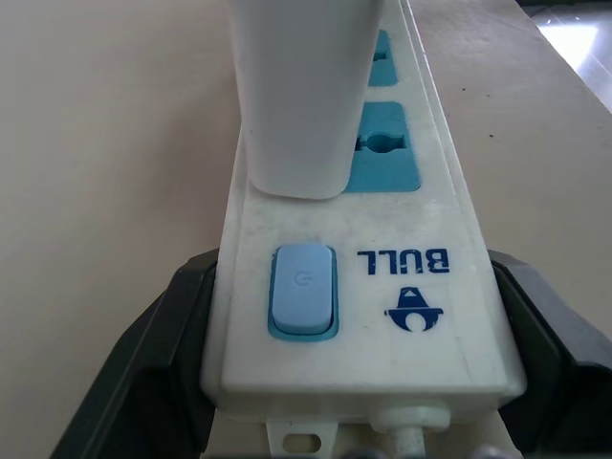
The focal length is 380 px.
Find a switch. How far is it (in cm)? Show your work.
Position in the image: (302, 273)
Edge pixels: (301, 335), (303, 244)
Size in the image = sqrt((303 - 301)^2 + (335 - 244)^2) = 91 px
Actual size: about 1.8 cm
Distance = focal length * actual size / size in the image = 380 * 1.8 / 91 = 7.5 cm
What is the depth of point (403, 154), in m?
0.094
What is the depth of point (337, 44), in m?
0.062
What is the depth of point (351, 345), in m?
0.069
